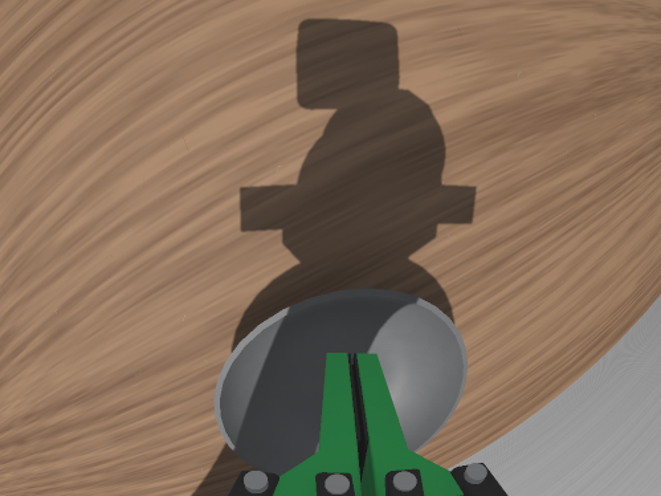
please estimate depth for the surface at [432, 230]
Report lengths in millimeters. 176 millimeters.
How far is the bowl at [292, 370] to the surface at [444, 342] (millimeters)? 89 millimeters.
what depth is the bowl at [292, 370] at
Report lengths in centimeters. 17.9 centimeters.
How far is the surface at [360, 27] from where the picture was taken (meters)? 0.138 meters.
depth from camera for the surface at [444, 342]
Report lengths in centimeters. 16.8 centimeters.
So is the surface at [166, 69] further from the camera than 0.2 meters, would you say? No.
